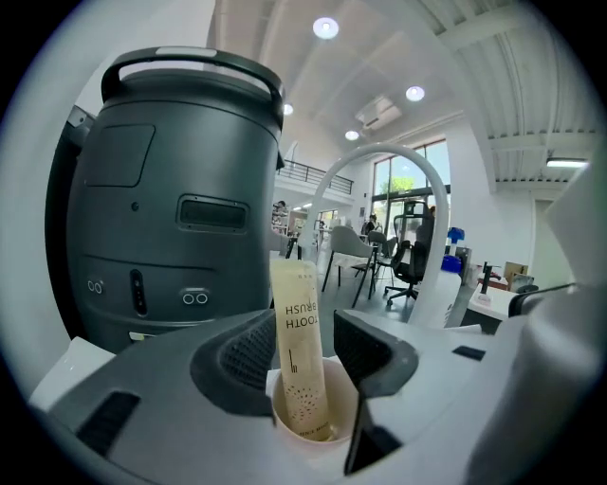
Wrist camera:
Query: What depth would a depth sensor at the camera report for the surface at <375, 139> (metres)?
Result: The image puts the surface at <375, 139> at a depth of 4.65 meters.
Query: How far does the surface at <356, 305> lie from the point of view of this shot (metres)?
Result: Measured from the camera, the surface at <356, 305> is 1.46 meters away.
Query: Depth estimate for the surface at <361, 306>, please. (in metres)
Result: The surface at <361, 306> appears at a camera distance of 1.44 meters.
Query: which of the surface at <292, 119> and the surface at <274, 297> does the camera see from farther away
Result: Comparing the surface at <274, 297> and the surface at <292, 119>, the more distant object is the surface at <292, 119>.
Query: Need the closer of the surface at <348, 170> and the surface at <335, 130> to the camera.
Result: In the depth comparison of the surface at <348, 170> and the surface at <335, 130>, the closer one is the surface at <335, 130>.
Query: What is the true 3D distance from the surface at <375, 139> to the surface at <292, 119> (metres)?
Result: The 3D distance between the surface at <375, 139> and the surface at <292, 119> comes to 3.28 meters.
